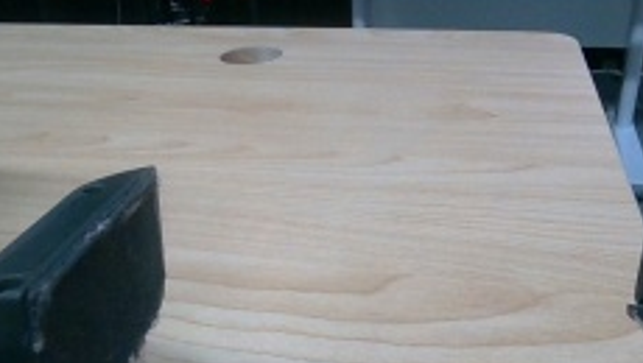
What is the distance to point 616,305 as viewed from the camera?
0.671 feet

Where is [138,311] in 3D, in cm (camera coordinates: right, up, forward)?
(-2.8, -2.0, 9.4)

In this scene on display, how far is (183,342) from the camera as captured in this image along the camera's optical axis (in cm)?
20.2

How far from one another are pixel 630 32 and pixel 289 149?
1423 millimetres

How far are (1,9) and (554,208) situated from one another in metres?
2.238

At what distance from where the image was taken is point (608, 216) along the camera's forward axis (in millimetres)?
253

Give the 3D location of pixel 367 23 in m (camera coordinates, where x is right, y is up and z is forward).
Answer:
(0.122, 0.413, 1.582)

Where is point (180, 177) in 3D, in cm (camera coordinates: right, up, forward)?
(-7.0, 0.2, 30.6)

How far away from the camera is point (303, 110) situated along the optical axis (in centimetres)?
37.5

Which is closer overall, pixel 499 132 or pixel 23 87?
pixel 499 132

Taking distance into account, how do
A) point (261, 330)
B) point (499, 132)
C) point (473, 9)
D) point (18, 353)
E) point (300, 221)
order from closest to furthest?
1. point (18, 353)
2. point (261, 330)
3. point (300, 221)
4. point (499, 132)
5. point (473, 9)

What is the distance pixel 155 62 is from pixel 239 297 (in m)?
0.305

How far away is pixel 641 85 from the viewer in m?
2.081

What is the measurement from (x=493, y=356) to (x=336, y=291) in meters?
0.060

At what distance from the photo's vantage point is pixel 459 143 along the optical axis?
0.322 metres

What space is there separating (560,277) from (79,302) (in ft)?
0.612

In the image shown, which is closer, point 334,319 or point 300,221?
point 334,319

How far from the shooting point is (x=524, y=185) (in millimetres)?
280

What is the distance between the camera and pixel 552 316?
7.95 inches

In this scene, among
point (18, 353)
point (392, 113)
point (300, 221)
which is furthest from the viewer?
point (392, 113)

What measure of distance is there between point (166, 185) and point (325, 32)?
0.932 feet

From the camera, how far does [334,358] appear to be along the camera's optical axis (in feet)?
0.626
